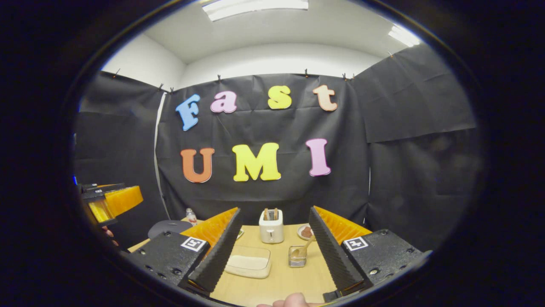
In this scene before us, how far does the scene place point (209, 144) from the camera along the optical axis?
1.005m

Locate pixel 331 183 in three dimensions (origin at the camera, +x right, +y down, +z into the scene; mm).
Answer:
(442, 239, 967)

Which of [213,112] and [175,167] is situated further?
[213,112]

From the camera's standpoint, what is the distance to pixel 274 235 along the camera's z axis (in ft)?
1.963

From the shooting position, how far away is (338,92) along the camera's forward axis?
1.087 metres

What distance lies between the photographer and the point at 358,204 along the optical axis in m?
0.922

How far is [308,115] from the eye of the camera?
1.052 m

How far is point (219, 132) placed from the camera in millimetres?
1024

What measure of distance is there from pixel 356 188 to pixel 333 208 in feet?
0.873

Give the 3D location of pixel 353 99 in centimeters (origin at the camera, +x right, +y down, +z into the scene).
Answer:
(77.5, -62.1, 105.8)

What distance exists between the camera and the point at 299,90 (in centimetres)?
109.5

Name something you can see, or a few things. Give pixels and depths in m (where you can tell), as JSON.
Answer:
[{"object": "wooden worktop", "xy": [278, 273]}, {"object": "toaster", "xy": [271, 226], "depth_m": 0.604}, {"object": "chopstick holder", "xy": [297, 257], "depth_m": 0.411}]

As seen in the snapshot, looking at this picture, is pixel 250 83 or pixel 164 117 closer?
pixel 164 117

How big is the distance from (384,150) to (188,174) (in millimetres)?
1575

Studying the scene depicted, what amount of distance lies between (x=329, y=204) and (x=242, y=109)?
43.69 inches

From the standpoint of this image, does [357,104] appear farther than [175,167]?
Yes

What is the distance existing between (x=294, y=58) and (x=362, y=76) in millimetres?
902

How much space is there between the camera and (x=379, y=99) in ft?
2.652
